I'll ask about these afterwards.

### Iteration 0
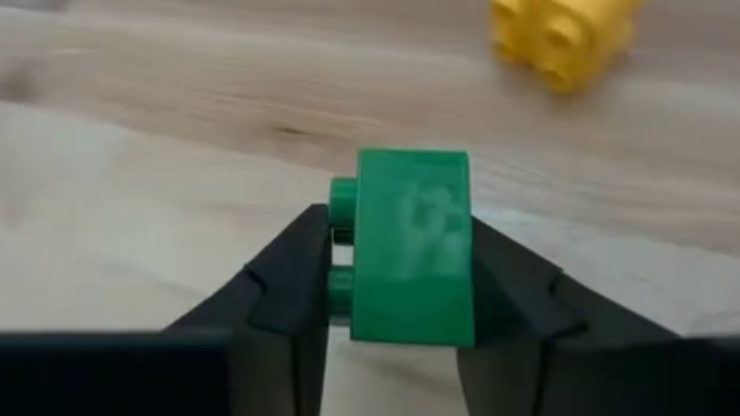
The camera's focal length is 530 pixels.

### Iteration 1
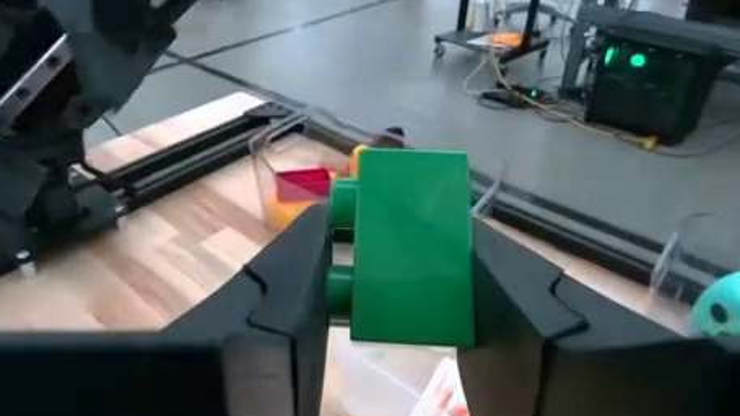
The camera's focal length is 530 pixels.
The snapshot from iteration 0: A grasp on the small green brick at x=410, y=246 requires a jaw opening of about 1.9 centimeters.
